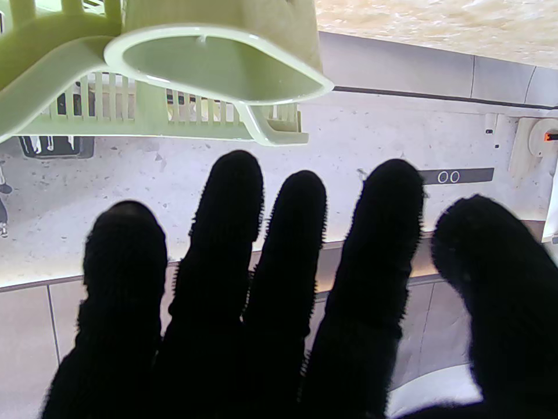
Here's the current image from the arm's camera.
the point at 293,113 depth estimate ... 14 inches.
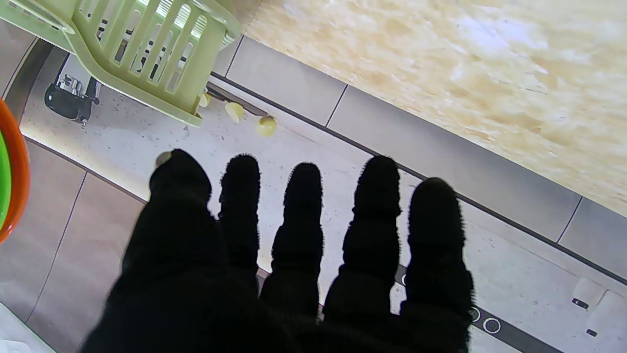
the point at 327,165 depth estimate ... 21 inches.
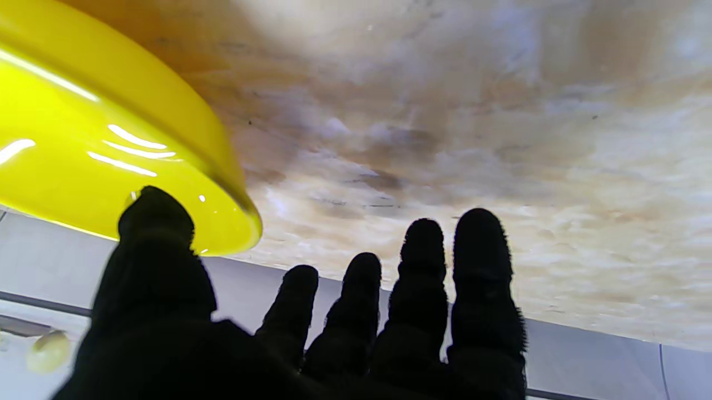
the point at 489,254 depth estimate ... 4 inches.
